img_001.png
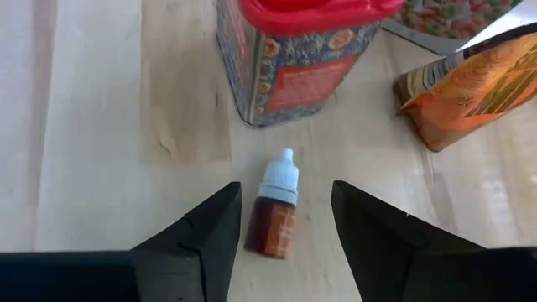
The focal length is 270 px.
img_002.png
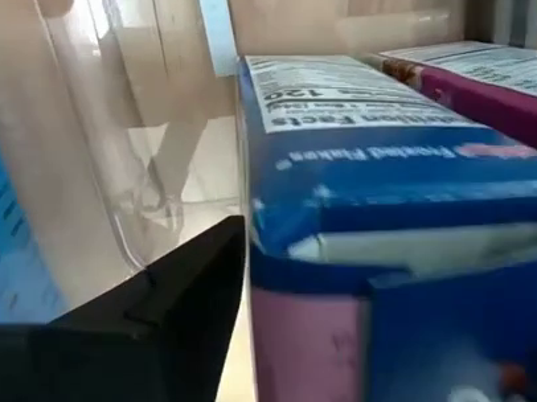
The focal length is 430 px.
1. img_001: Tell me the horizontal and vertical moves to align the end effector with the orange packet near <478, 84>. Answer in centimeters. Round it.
right by 7 centimeters, up by 4 centimeters
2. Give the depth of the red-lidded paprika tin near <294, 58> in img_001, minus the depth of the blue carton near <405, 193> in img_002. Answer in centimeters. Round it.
3 centimeters
